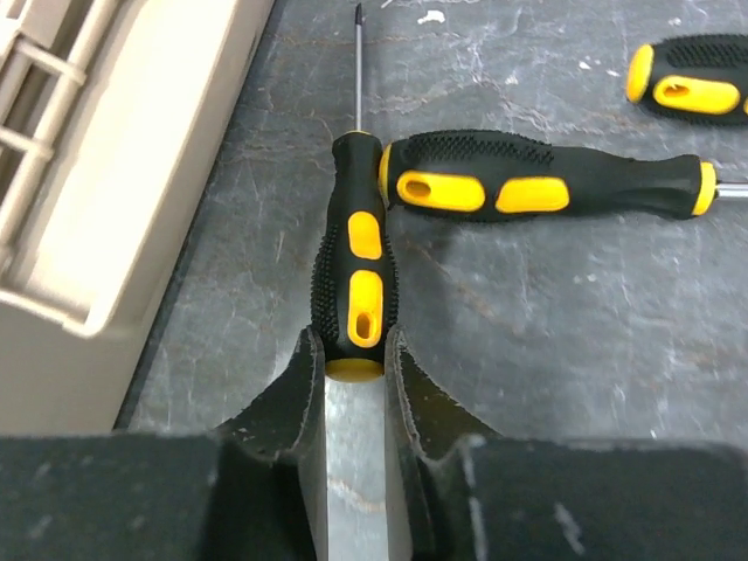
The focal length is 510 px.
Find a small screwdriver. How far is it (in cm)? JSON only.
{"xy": [706, 78], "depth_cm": 15.1}
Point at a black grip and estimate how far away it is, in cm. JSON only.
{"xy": [354, 198], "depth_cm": 15.5}
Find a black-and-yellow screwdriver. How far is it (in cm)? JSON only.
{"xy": [485, 175], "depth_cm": 15.5}
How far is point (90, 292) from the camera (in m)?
0.104
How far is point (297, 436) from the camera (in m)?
0.073
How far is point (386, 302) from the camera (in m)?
0.139
